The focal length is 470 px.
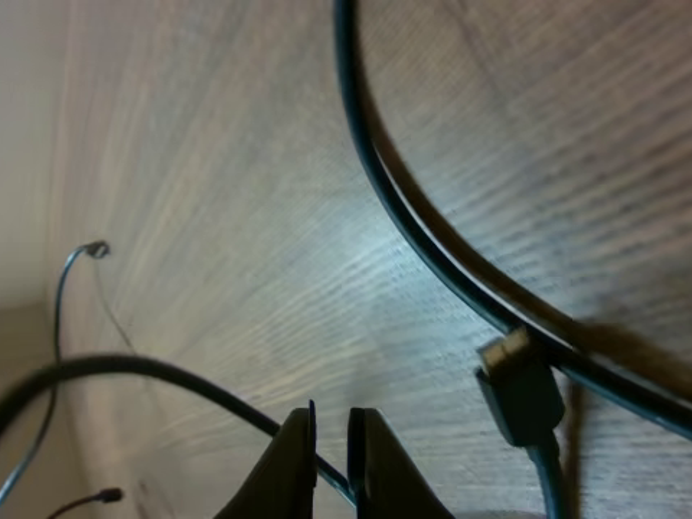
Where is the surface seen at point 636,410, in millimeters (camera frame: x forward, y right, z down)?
(98, 61, 31)

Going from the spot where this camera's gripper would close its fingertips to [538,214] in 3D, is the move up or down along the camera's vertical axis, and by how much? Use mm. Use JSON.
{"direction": "up", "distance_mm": 45}

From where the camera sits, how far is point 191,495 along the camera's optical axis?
364mm

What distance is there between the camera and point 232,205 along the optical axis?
0.23 meters

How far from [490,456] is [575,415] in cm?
3.1

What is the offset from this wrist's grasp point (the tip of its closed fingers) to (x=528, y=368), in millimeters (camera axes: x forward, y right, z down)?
(10, 43, -10)

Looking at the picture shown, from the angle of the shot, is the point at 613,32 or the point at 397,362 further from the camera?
the point at 397,362

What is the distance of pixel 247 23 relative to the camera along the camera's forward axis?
192 millimetres

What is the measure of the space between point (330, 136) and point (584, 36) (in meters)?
0.09

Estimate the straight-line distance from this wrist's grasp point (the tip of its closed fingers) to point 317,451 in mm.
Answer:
120

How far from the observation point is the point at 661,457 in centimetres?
9.9

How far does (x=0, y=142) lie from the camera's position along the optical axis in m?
0.53

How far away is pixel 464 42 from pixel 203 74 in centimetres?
15.4

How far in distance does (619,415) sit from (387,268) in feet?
0.24

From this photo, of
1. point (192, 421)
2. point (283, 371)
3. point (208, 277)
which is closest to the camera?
point (283, 371)

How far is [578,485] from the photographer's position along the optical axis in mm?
114

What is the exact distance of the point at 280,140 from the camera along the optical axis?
18.7 centimetres

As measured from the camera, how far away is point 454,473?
0.475ft

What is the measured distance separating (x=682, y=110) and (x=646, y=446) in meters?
0.07

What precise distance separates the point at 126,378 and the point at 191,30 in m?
0.36

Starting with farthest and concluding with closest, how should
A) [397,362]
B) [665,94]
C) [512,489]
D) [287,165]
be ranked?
[287,165] > [397,362] > [512,489] > [665,94]

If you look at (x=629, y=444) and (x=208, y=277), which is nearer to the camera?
(x=629, y=444)

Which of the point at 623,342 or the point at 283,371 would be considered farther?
the point at 283,371

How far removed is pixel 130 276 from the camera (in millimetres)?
392

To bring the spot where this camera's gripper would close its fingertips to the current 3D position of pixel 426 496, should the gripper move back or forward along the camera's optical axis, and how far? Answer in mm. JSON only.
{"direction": "back", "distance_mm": 35}

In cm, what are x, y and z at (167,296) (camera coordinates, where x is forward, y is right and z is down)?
(32.4, -12.5, 2.6)

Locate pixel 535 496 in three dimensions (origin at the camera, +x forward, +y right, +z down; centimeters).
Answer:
(12.4, 5.0, 6.3)
